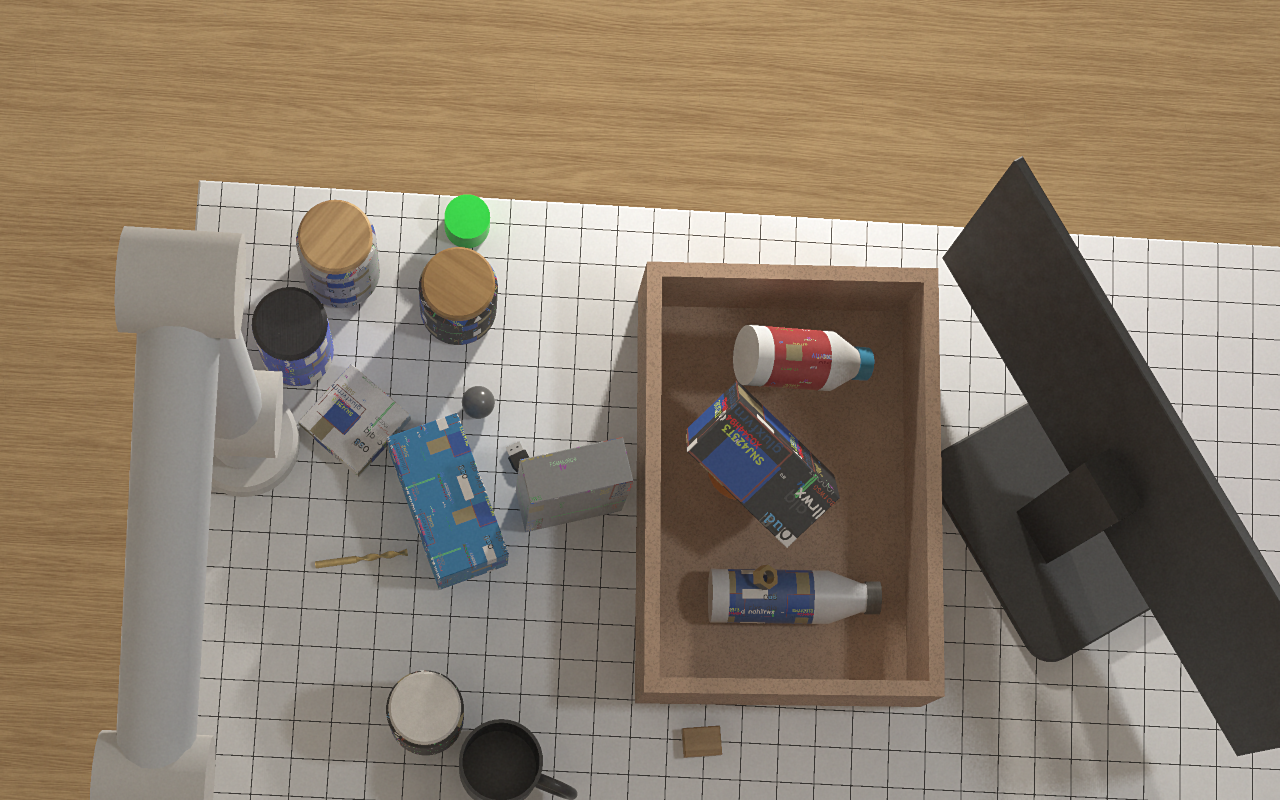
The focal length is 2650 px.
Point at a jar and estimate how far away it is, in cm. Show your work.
Location: (338, 253)
Opposite edges: (299, 258), (377, 249)
Apparent size = sqrt((377 - 299)^2 + (258 - 249)^2) = 79 px
True size ≈ 6.8 cm
Depth = focal length * true size / apparent size = 2650 * 6.8 / 79 = 228.1 cm
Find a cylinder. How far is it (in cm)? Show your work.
Location: (467, 221)
Opposite edges: (467, 194), (467, 247)
Apparent size = 247 - 194 = 53 px
True size ≈ 4.9 cm
Depth = focal length * true size / apparent size = 2650 * 4.9 / 53 = 245.0 cm
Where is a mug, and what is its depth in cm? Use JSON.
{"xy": [505, 764], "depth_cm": 236.6}
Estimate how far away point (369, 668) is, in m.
2.378
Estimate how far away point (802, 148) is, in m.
3.429
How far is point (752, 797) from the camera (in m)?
2.379
